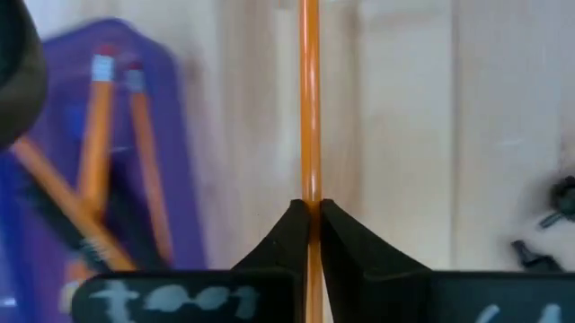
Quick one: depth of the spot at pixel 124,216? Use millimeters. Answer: 190 mm
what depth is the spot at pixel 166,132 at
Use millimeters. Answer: 183 mm
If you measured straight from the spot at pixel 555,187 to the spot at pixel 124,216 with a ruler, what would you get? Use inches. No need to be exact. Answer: 9 in
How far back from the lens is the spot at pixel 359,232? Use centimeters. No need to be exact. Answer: 8 cm
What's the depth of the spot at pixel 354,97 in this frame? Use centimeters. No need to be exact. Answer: 15 cm
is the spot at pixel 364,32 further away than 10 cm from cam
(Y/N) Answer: Y
